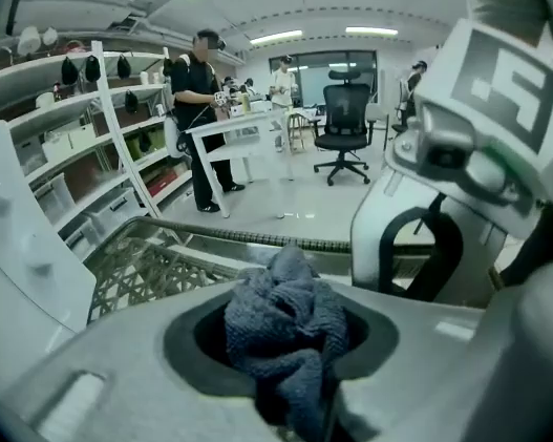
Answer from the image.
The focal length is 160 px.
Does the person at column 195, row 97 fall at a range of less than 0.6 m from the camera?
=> No.
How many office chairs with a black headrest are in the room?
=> There is one office chair with a black headrest.
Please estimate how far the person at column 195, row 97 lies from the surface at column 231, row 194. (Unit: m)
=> About 1.07 m.
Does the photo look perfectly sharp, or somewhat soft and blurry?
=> The photo looks somewhat soft and blurry.
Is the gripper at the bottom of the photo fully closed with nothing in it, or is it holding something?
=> It isn't closed on nothing, as there is a bunched-up, dark bluish-grey cloth in it.
